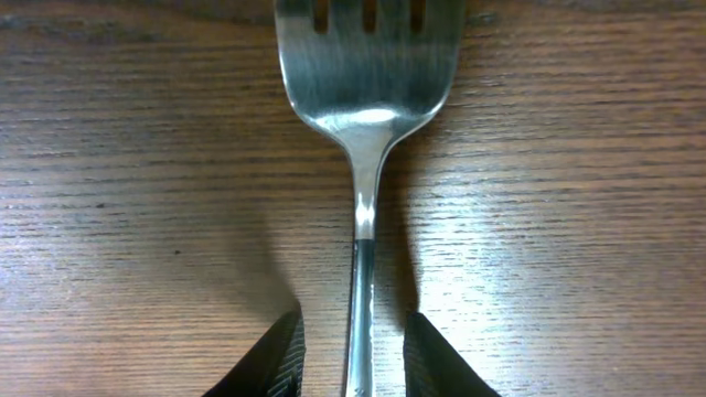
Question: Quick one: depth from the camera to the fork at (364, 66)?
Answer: roughly 2.2 inches

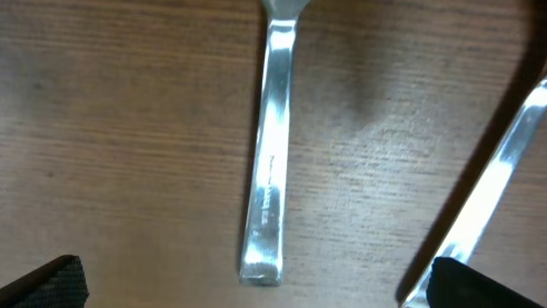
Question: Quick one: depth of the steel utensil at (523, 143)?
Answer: roughly 4.7 inches

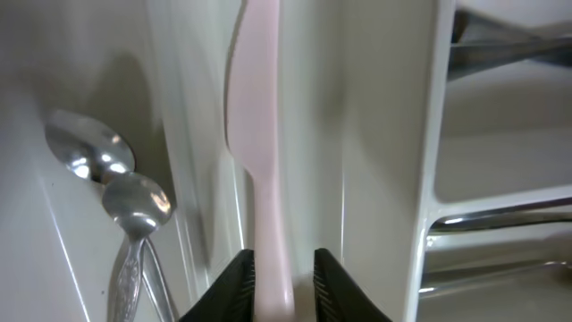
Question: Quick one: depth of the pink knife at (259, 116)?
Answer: roughly 5.0 inches

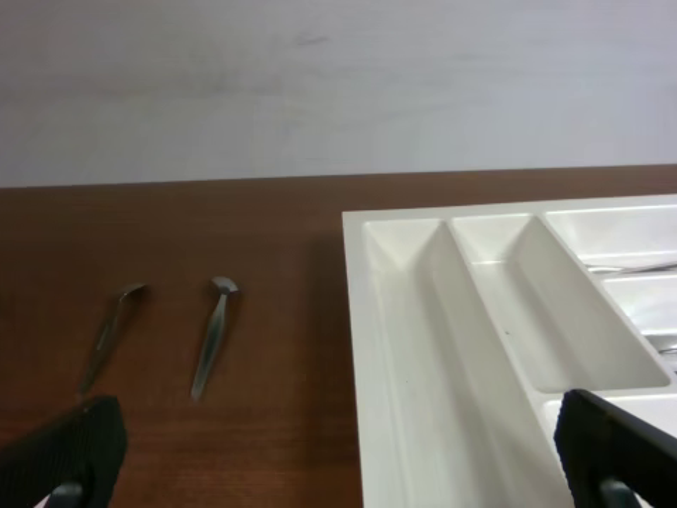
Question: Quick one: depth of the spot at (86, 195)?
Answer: roughly 23.9 inches

